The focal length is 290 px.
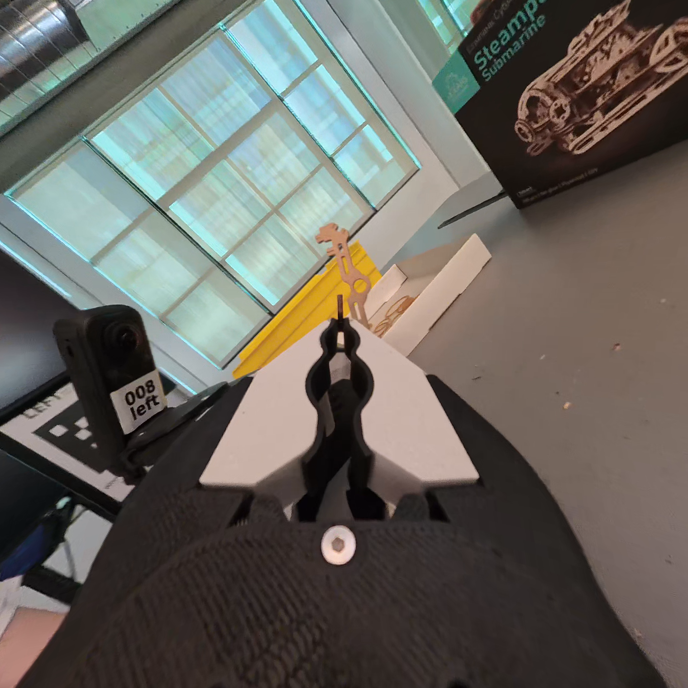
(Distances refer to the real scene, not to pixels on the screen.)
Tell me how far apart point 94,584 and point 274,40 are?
3.906m

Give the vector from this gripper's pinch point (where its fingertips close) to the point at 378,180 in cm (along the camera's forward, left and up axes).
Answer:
(289.7, -36.3, 171.9)

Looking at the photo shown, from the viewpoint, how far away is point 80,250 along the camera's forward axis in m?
2.350

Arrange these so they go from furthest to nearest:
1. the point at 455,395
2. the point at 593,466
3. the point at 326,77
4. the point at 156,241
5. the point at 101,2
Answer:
the point at 326,77
the point at 156,241
the point at 101,2
the point at 593,466
the point at 455,395

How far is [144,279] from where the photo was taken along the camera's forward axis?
2.500 m

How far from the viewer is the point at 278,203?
278.0 cm

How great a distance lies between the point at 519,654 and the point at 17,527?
1841 mm

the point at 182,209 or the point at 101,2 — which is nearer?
the point at 101,2

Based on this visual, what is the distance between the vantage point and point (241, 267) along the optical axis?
2723mm

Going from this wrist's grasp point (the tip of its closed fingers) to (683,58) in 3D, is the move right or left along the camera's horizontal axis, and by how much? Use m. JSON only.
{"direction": "right", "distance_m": 0.221}

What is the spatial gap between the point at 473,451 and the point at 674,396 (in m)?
0.104

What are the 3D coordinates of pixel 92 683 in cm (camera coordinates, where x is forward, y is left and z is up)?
(3.7, 3.2, -4.3)

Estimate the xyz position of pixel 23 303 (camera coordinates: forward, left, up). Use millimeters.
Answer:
(1079, 1197, 152)

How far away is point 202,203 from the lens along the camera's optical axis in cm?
259.4

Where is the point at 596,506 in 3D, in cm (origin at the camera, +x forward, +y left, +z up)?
(10.5, -9.2, -5.9)

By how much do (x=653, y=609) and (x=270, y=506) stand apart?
11.1 cm

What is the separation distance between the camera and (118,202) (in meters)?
2.406

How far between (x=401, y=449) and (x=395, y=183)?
355.0 cm

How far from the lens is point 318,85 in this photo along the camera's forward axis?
2815 mm

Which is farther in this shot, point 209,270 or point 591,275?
point 209,270

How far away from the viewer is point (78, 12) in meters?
1.542

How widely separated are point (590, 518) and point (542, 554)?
0.254 feet

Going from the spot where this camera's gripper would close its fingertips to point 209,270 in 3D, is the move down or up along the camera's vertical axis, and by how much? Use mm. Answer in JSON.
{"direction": "up", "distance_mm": 659}

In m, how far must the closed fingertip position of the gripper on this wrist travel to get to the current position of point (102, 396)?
0.152

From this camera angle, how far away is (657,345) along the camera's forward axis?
0.421 ft

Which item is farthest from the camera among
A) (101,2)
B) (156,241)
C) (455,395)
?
(156,241)

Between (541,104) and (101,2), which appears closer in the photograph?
(541,104)
